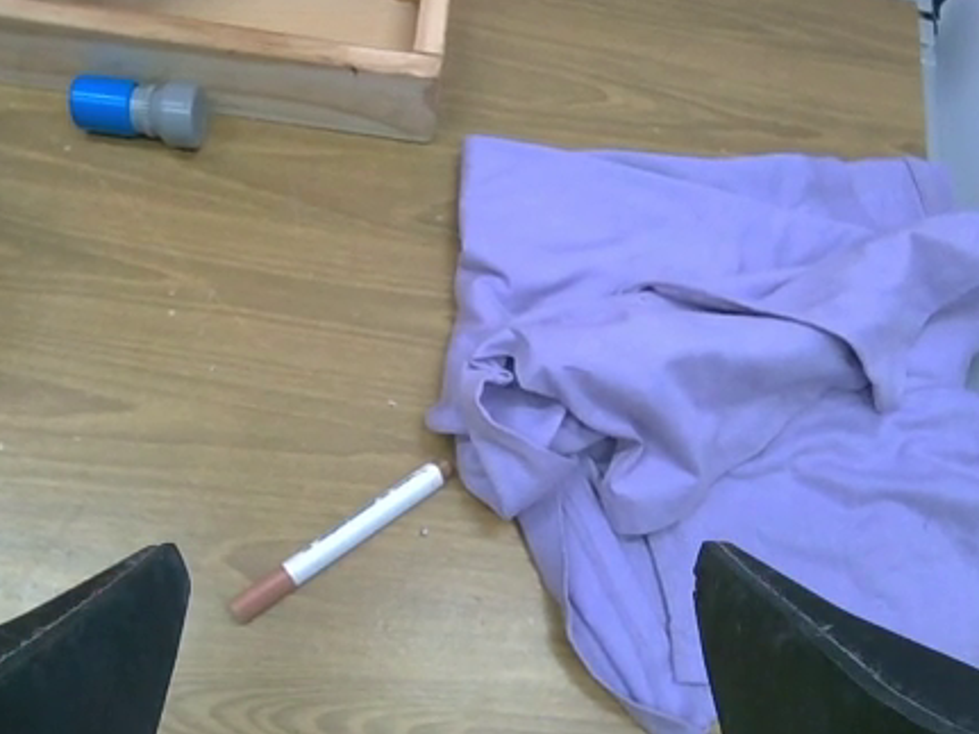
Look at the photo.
What lateral offset separates the white pen at (266, 591) from the gripper's fingertips (inches)? Digits only. Use signs: + is left.
3
Side of the purple cloth at (709, 351) with respect to the end effector: left or right?
right
Along the approach direction, how far is the white pen at (266, 591) past the fingertips (inches)? Digits only.
5
Along the approach direction, how far must the gripper still advance to reach the purple cloth at (709, 351) (inches)? Digits only.
8
